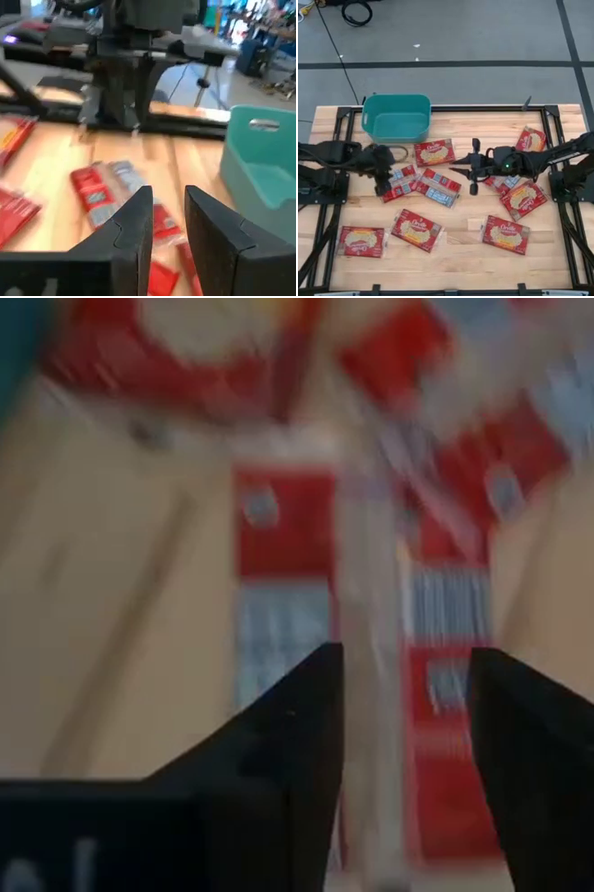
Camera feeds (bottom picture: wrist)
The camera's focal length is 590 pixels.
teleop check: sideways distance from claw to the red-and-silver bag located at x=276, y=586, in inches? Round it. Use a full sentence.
The lateral shift required before the jaws line up with the red-and-silver bag located at x=276, y=586 is 2in to the left.
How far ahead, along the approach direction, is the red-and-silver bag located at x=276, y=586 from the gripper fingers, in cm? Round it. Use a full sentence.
The red-and-silver bag located at x=276, y=586 lies ahead of the gripper tips, along the gripper axis, by 12cm.
